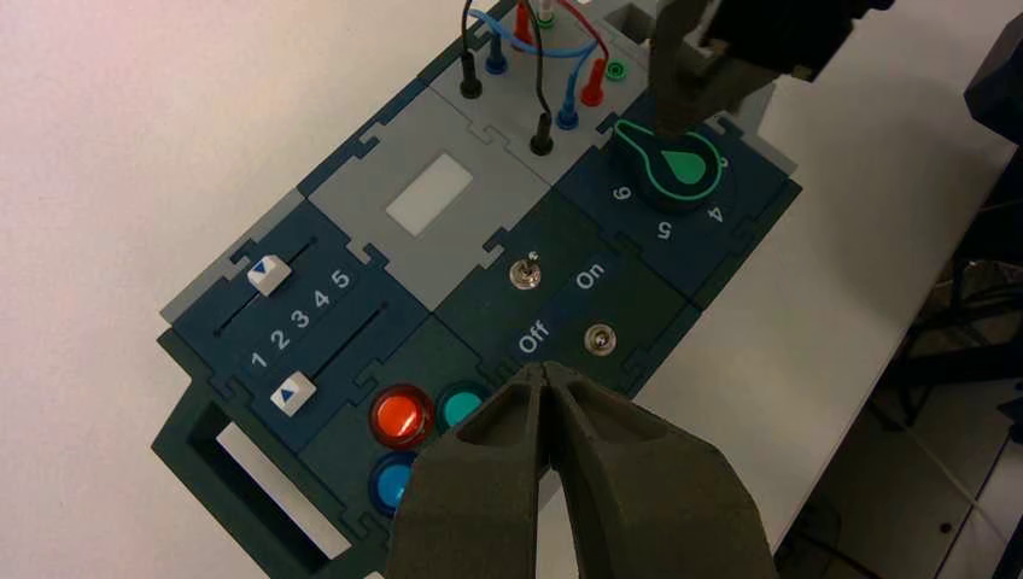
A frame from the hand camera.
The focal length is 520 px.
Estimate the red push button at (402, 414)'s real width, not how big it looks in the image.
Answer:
About 3.2 cm.
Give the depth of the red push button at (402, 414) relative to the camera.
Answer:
About 25.7 cm.
